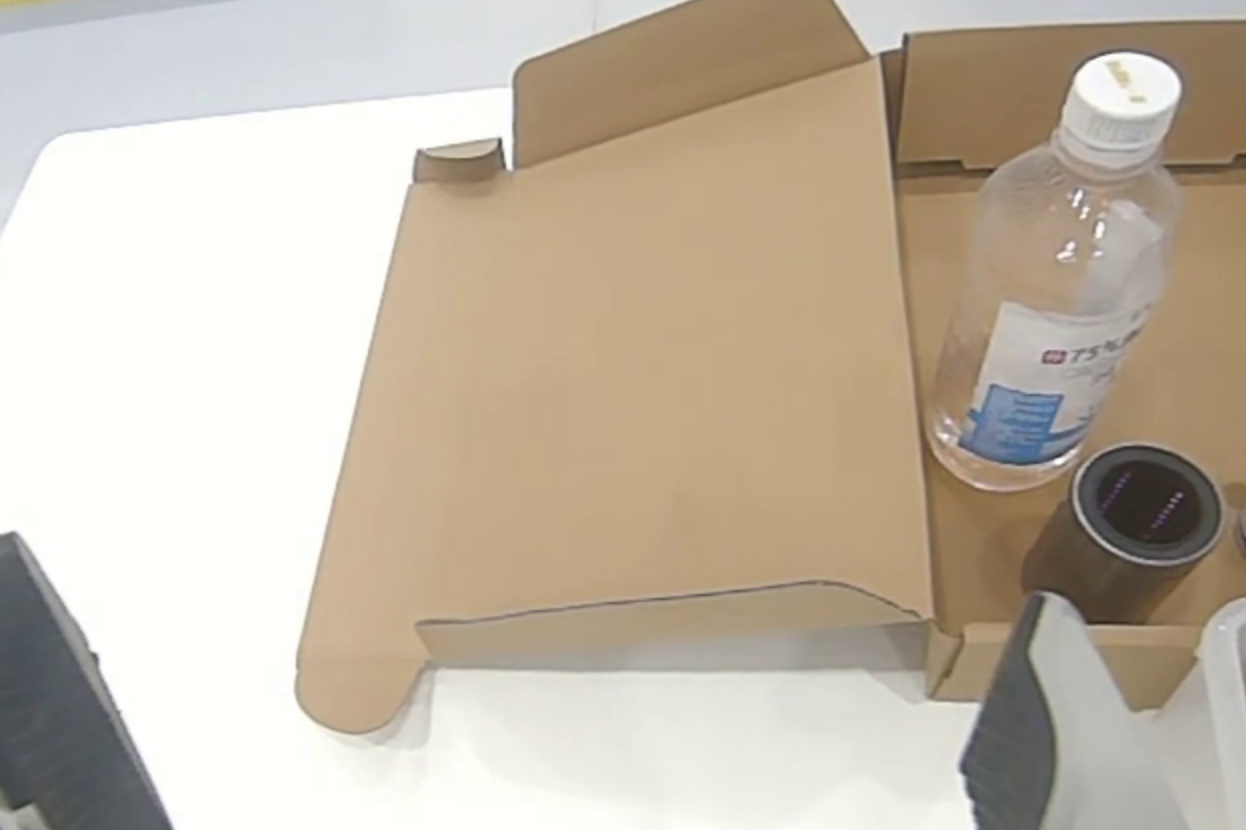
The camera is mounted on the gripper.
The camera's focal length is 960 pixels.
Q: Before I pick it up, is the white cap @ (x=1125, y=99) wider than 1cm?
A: Yep
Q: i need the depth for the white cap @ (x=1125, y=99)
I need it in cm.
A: 27.1
